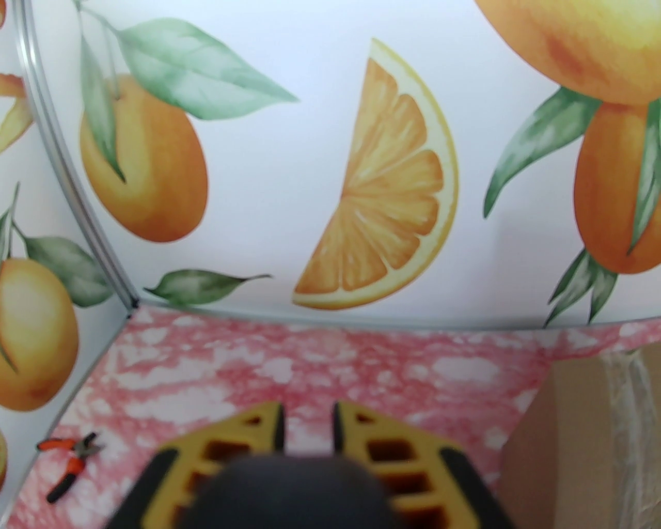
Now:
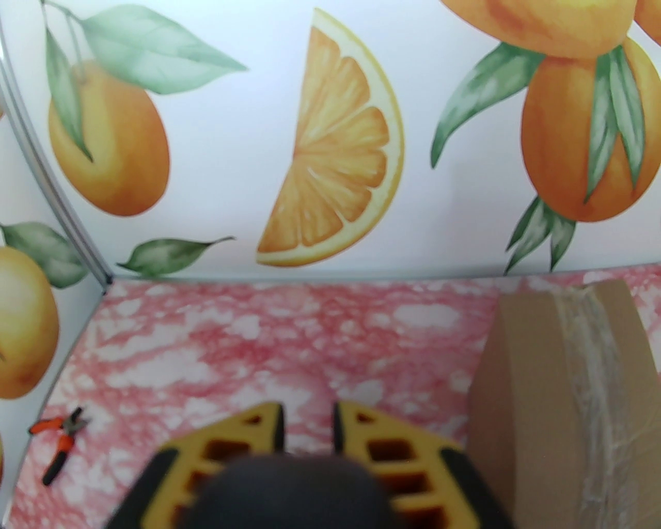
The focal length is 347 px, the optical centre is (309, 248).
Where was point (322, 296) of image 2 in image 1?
[360, 343]
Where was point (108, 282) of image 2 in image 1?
[134, 306]
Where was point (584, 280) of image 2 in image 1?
[620, 333]
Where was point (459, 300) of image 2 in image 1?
[499, 354]
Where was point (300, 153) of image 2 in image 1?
[348, 194]
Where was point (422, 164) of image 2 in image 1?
[474, 213]
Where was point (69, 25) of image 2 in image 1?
[106, 35]
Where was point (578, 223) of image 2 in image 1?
[620, 275]
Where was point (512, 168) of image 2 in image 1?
[562, 220]
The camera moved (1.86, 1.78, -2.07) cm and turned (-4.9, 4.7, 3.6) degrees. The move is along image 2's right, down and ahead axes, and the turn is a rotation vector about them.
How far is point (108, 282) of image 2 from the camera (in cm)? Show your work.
In image 1: (134, 306)
Lens distortion: too large to triangulate
Estimated depth ~ 65.2 cm
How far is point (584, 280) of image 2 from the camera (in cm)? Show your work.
In image 1: (620, 333)
Lens distortion: too large to triangulate
Estimated depth ~ 37.5 cm
